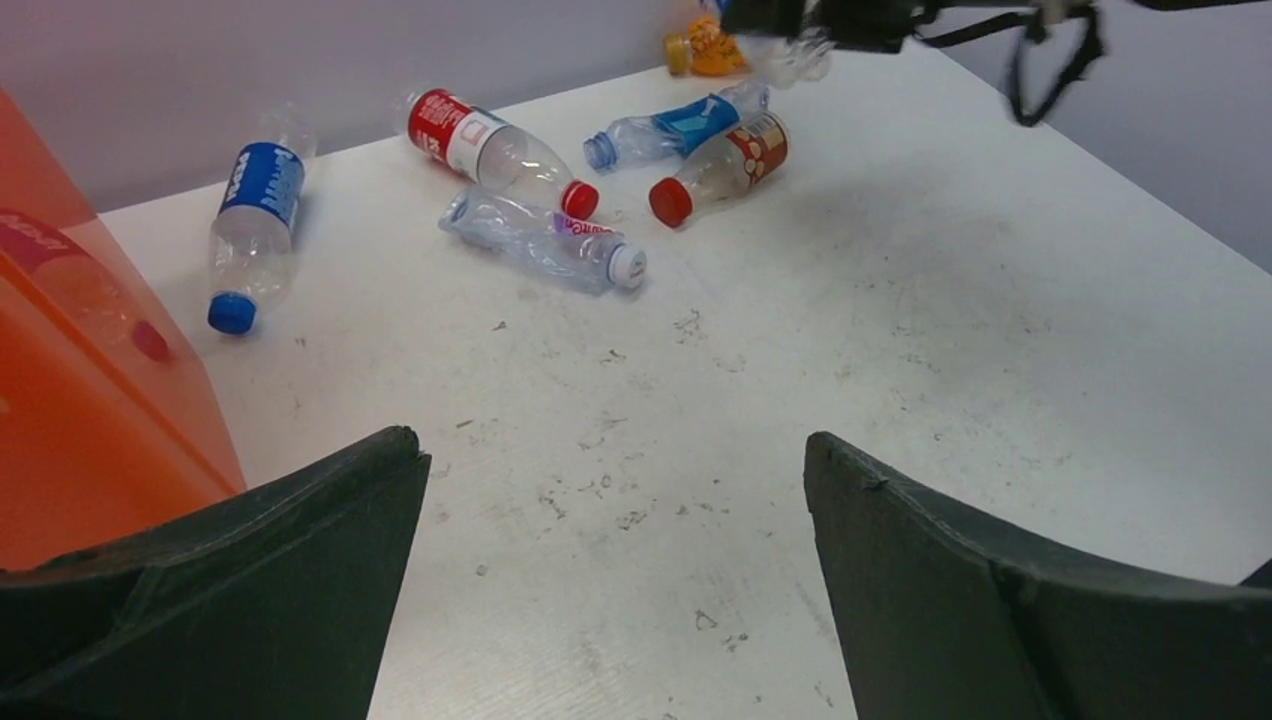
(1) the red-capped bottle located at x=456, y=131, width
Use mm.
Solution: Looks like 60 mm.
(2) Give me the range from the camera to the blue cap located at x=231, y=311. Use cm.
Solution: Maybe 48.1 cm.
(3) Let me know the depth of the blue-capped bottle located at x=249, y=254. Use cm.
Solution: The depth is 51.9 cm.
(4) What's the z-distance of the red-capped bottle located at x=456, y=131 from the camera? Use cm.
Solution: Its depth is about 57.8 cm.
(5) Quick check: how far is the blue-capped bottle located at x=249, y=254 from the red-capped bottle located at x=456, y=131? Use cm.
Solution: About 20.2 cm, straight-line.
